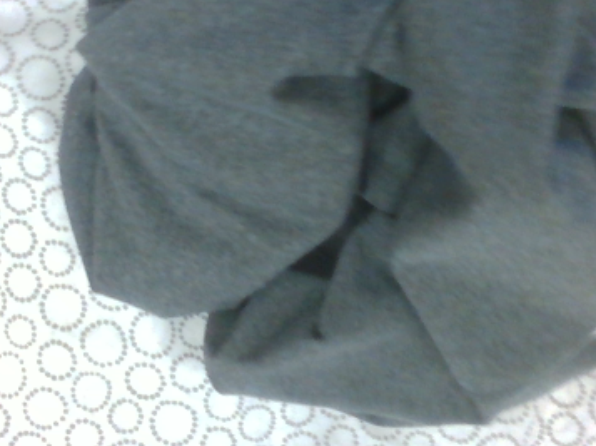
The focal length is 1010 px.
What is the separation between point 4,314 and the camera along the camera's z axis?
37.8 cm

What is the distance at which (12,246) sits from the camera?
0.376 m

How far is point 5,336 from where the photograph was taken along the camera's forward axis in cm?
37.9

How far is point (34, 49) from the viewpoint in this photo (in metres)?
0.367

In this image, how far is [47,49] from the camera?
368mm

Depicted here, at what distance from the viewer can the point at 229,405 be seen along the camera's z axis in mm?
388

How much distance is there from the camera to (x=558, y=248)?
0.307 m

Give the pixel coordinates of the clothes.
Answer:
(383, 107)
